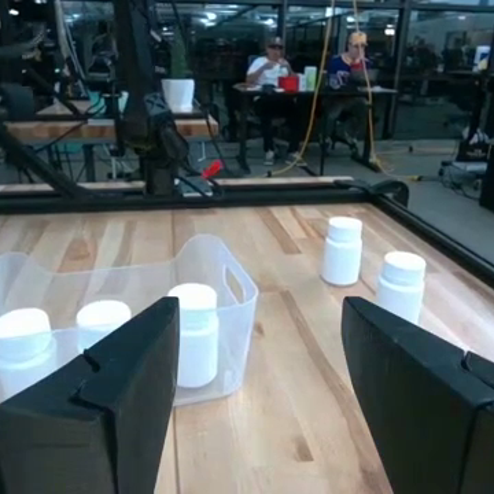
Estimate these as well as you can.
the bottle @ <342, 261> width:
4 cm
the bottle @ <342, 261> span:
8 cm
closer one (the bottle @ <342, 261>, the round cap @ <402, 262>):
The round cap
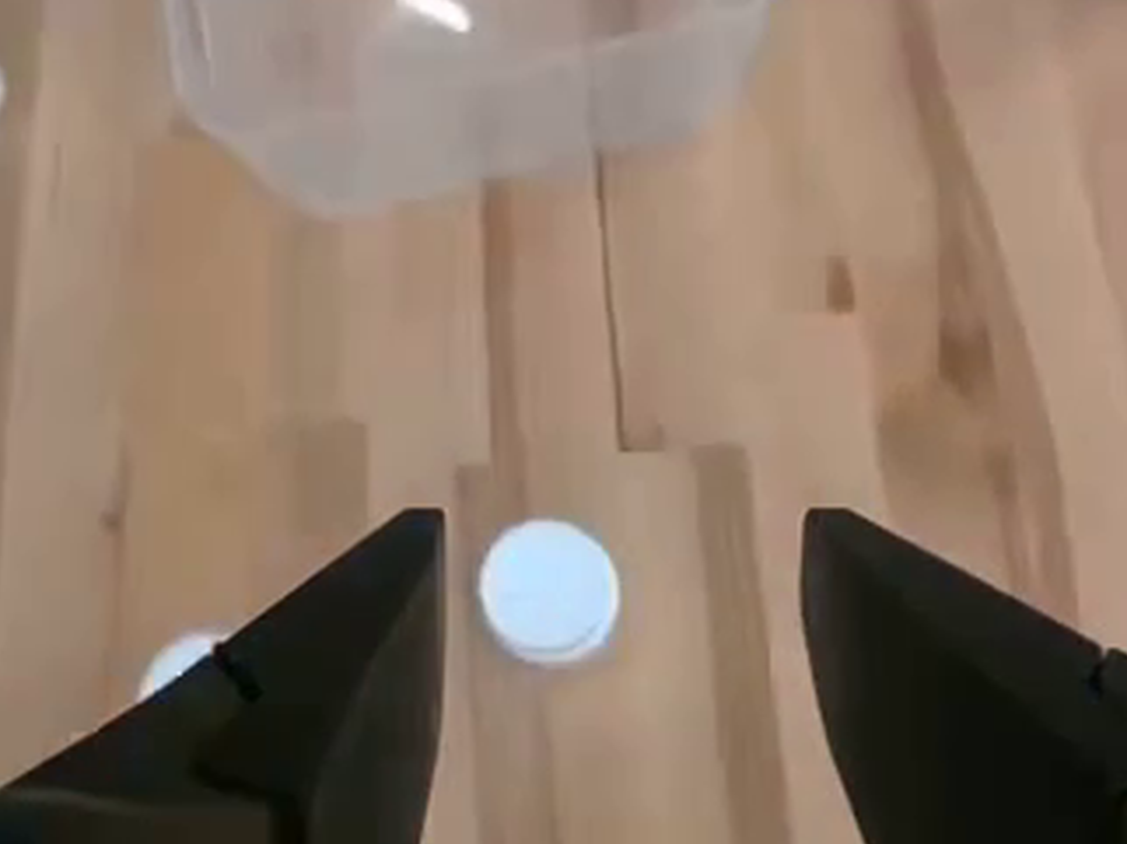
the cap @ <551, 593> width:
4 cm
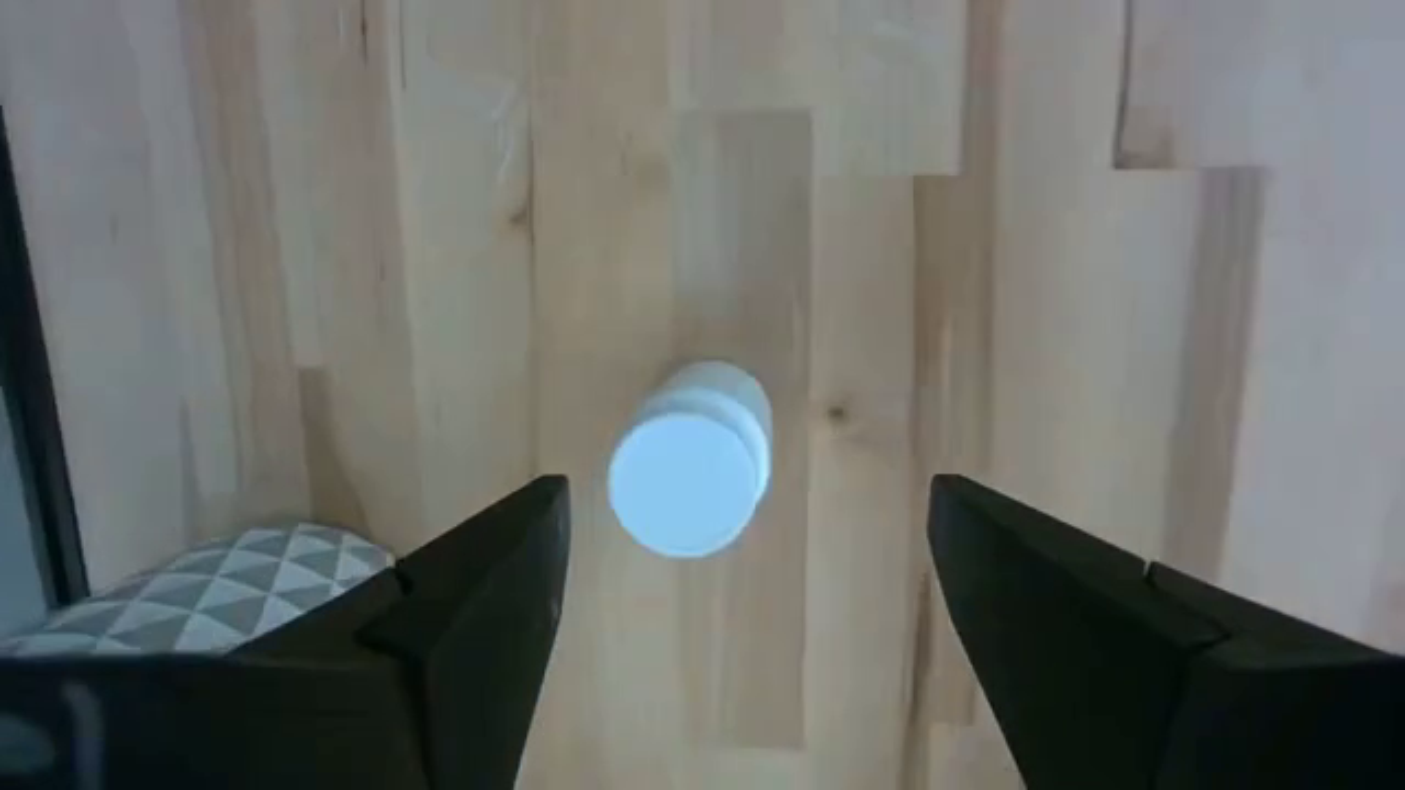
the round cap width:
3 cm
